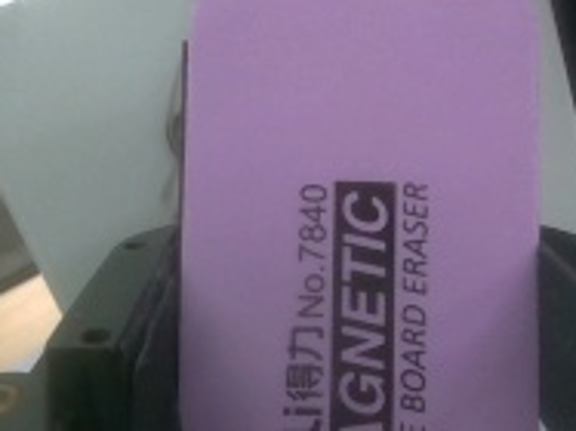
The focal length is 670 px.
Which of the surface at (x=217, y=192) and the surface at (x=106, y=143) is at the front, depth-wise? Pretty sure it's the surface at (x=217, y=192).
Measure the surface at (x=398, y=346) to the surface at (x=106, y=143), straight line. ~10.4 centimetres
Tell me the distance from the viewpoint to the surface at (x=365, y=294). Somewhere near 8.1 centimetres.
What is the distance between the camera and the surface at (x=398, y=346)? Close to 8.1 centimetres.
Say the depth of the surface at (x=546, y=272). I'd estimate 8.2 centimetres.
